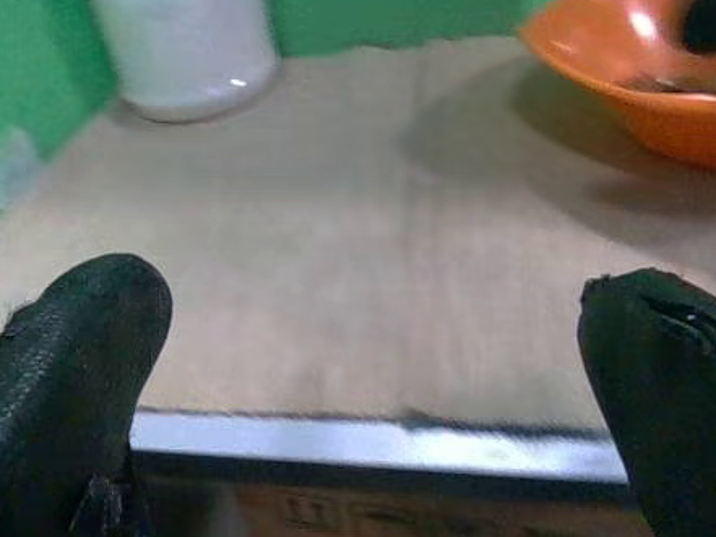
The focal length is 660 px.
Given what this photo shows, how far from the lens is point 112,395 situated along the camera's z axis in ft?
0.260

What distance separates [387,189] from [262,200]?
63 mm

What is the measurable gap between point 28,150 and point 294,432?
24.5cm

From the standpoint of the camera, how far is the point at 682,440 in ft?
0.255

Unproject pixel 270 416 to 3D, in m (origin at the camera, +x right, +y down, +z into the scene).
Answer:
(-0.031, 0.051, 0.231)

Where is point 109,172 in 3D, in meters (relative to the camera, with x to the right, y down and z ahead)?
(-0.141, -0.054, 0.364)

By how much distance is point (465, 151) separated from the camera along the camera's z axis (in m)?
0.346

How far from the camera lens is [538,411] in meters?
0.223

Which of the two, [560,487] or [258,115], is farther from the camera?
[258,115]

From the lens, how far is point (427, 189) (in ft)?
1.063

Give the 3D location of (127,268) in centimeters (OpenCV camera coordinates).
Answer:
(-3.2, 0.0, 9.0)

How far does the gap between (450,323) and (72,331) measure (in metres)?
0.196

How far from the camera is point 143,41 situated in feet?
1.209

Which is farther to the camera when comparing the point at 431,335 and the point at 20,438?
the point at 431,335

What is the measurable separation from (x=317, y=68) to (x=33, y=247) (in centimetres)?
21.9

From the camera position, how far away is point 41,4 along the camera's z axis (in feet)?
1.182

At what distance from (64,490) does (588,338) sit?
7.4 cm

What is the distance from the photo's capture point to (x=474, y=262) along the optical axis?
280 millimetres

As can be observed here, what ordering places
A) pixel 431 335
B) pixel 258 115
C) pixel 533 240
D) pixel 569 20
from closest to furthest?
pixel 431 335
pixel 533 240
pixel 569 20
pixel 258 115

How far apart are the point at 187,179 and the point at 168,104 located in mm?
69

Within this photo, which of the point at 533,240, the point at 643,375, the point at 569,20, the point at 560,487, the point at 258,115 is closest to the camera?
the point at 643,375

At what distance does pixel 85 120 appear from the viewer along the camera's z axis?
0.403 meters

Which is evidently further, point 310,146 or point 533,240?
point 310,146
